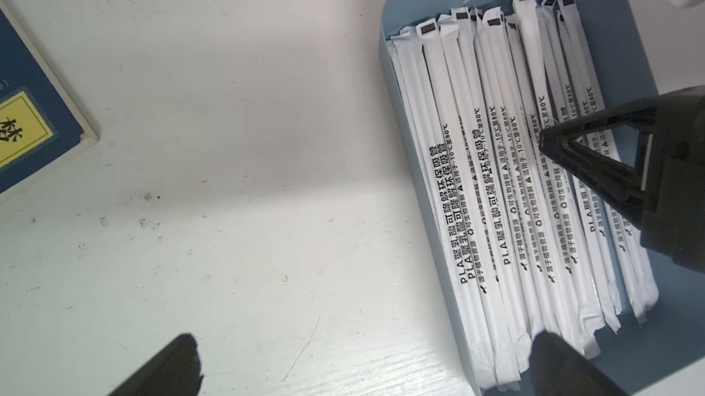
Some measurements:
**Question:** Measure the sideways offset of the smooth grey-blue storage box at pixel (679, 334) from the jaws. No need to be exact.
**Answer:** Right 8 inches.

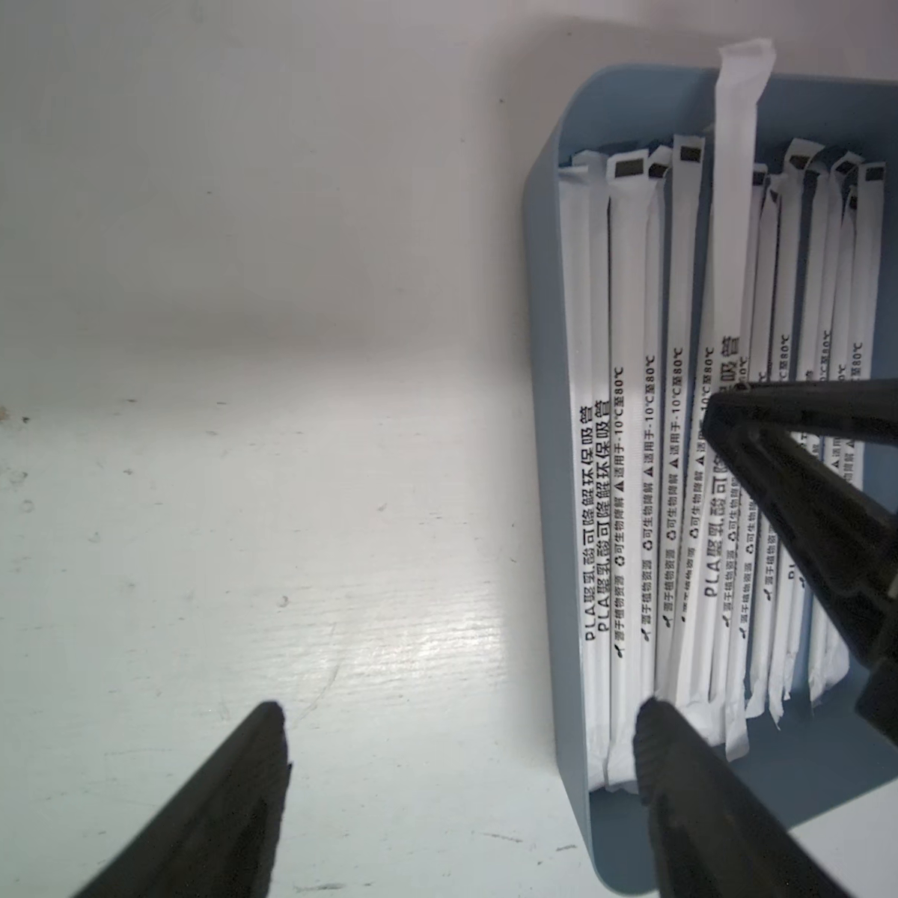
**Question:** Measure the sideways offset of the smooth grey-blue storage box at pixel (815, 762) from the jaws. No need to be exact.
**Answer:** Right 6 inches.

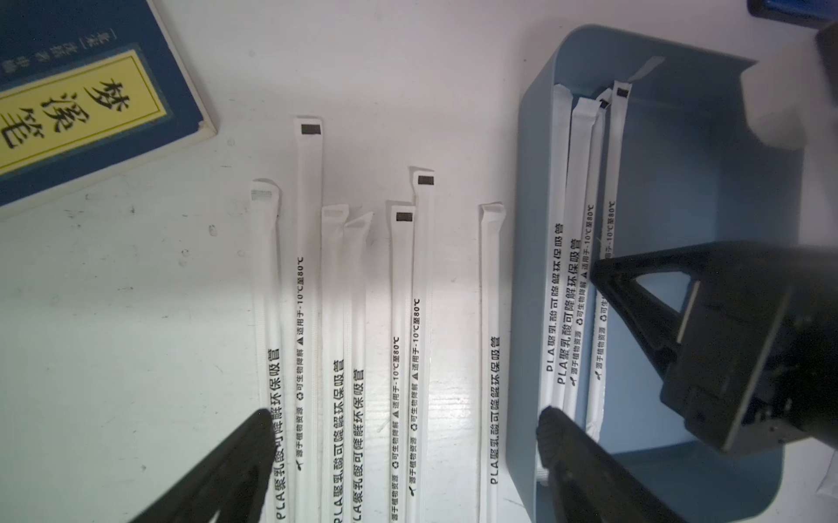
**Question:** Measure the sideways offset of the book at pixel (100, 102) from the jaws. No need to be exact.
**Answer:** Left 6 inches.

